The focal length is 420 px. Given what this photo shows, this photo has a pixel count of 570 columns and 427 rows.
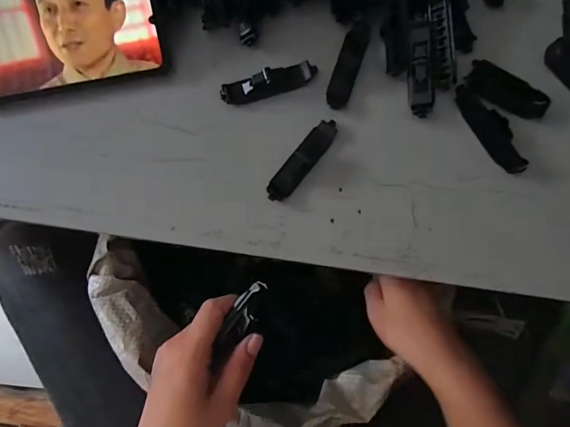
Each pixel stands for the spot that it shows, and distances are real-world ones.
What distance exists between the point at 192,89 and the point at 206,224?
11.4 centimetres

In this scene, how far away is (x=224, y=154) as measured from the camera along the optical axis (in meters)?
0.342

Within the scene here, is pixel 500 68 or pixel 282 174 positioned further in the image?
pixel 500 68

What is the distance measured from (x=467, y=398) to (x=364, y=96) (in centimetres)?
25.0

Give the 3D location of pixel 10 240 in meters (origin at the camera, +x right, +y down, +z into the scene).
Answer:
(-0.277, 0.026, 0.391)

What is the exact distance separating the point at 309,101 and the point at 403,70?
79mm

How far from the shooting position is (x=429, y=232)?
1.134 feet

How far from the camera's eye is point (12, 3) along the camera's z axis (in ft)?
1.002

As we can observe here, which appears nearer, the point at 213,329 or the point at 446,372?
the point at 213,329

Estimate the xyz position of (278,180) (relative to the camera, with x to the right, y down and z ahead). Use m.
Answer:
(-0.006, -0.026, 0.333)

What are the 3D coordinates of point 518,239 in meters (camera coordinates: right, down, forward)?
(0.182, 0.021, 0.352)

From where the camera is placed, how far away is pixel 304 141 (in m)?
0.344

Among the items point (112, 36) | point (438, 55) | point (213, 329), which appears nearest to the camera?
point (213, 329)

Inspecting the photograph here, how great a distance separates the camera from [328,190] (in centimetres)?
34.6

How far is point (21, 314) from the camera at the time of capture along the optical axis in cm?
39.5

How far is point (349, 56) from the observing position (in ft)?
1.182

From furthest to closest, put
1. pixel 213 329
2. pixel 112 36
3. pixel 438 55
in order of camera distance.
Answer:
1. pixel 438 55
2. pixel 112 36
3. pixel 213 329

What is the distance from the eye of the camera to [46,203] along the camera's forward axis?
0.322 metres

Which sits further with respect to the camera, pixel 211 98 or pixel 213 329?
pixel 211 98

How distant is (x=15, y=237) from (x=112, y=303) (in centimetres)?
12.2

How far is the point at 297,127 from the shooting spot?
35.1 cm

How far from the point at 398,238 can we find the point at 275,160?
11.6cm

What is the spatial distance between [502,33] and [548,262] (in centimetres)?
19.0
